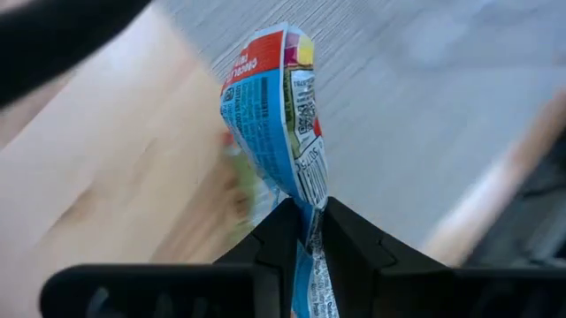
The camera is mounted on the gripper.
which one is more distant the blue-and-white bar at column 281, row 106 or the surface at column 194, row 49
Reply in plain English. the surface at column 194, row 49
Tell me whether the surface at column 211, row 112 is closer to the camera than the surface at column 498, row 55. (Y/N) Y
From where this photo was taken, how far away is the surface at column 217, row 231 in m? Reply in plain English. About 0.209 meters from the camera.
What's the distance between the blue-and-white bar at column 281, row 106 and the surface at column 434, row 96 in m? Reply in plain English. It's about 0.204 meters.
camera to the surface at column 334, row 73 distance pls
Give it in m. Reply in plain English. I'd estimate 0.213 meters.
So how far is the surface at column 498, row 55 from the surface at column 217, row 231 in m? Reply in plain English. About 0.282 meters apart.
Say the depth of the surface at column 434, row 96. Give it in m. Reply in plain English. That's 0.239 meters.
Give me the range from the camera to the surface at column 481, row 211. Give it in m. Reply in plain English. About 0.274 meters from the camera.
